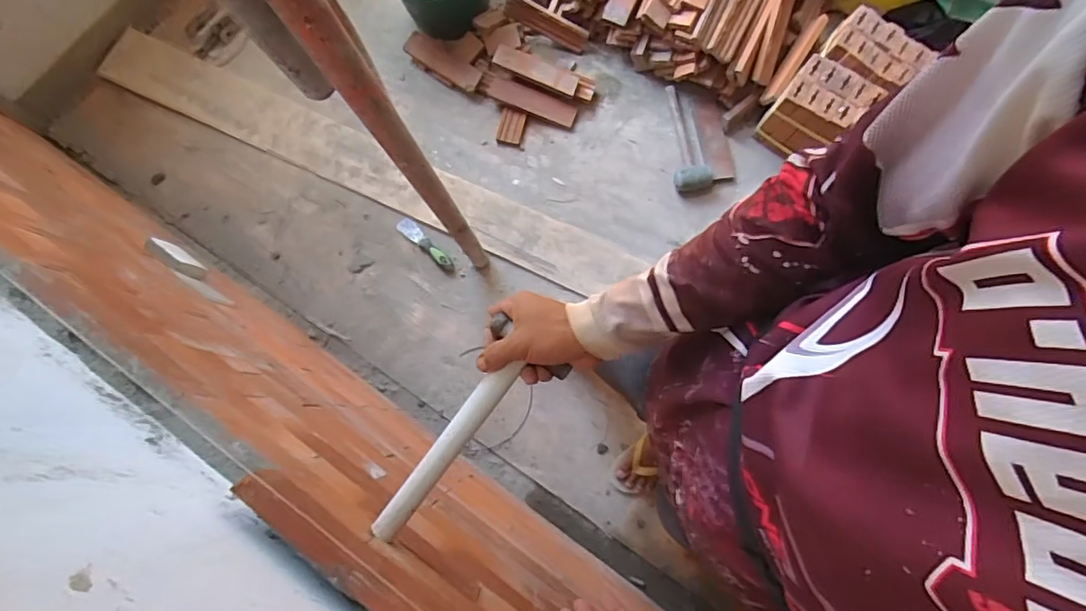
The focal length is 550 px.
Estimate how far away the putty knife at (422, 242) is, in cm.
139.6
